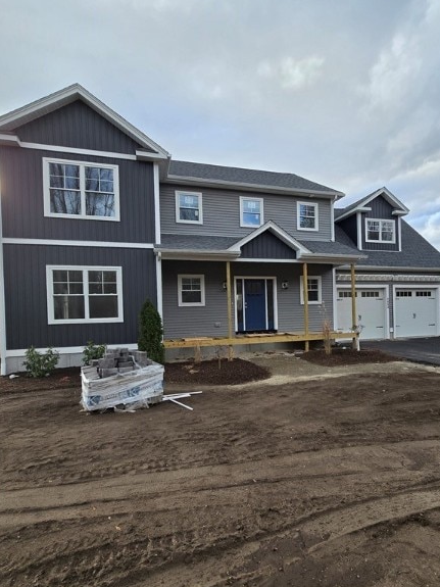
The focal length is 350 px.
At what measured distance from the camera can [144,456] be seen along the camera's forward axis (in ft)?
13.4

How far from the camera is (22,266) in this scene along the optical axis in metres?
9.90

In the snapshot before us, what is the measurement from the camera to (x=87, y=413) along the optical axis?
19.4ft

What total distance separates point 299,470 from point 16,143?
10.6 m

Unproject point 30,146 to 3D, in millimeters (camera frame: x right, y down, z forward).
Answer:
(-5112, -3938, 10153)

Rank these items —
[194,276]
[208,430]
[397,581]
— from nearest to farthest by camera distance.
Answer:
[397,581], [208,430], [194,276]

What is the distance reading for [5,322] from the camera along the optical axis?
31.6ft

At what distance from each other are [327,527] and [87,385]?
14.8ft

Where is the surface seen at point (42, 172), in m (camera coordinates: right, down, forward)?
(-4.86, -3.30, 10.24)

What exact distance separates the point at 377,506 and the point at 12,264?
33.3 feet

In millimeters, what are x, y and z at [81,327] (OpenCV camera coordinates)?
(-3946, 1017, 10220)

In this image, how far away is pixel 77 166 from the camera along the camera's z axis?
10.6 m

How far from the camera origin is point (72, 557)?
2.39 metres

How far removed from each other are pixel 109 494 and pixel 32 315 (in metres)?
7.83

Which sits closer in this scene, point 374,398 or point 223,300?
point 374,398

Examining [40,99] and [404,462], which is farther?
[40,99]

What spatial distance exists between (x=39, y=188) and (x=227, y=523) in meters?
10.2

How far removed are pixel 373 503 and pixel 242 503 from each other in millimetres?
1181

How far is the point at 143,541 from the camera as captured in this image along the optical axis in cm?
254

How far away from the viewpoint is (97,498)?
3.21 meters

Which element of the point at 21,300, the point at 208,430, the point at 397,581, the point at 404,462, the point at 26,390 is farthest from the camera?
the point at 21,300

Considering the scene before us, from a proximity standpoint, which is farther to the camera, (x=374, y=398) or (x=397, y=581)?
(x=374, y=398)

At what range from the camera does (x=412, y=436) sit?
14.7ft
